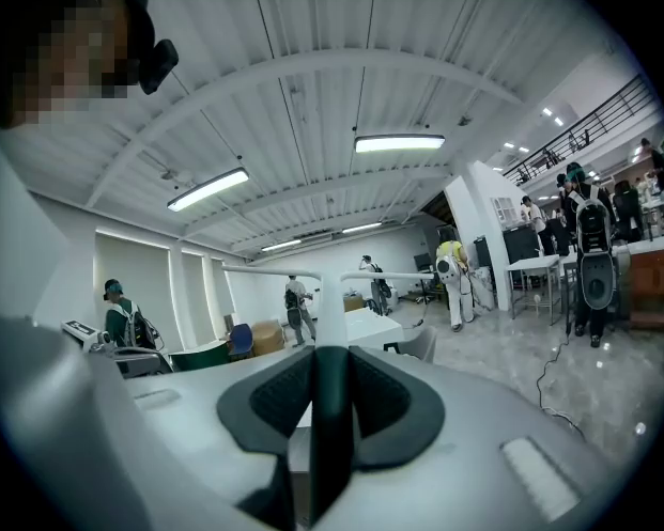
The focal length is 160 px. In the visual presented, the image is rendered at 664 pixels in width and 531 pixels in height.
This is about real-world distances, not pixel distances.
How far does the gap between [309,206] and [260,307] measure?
3667 mm

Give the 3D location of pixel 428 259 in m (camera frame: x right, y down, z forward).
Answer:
(3.253, -0.221, 5.000)

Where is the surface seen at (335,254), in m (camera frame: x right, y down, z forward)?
(0.101, -0.341, 5.115)

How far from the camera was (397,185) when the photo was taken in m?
3.284

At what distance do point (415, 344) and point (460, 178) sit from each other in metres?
3.951

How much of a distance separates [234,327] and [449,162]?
540.0 centimetres

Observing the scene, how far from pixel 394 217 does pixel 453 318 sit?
3505 mm

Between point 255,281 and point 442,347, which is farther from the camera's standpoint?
point 255,281

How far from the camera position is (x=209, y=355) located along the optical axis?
7.140ft

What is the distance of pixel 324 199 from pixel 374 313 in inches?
97.14

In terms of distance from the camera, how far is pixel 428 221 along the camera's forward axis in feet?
15.816

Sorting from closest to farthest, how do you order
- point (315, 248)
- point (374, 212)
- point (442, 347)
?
point (442, 347), point (374, 212), point (315, 248)

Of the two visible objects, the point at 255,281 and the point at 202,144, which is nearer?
the point at 202,144

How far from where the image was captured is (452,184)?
119.59 inches

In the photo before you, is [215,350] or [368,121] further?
[215,350]

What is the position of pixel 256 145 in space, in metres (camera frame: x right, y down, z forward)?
(-0.875, -1.393, 1.519)

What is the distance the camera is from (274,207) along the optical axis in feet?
10.046

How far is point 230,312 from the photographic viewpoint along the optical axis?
4047mm

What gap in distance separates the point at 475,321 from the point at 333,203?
365.6 centimetres

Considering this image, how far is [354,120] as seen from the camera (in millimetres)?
1485

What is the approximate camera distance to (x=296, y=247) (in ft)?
16.491

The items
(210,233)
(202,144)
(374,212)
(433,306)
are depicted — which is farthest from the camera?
(374,212)

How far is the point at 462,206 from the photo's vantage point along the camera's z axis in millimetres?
2978
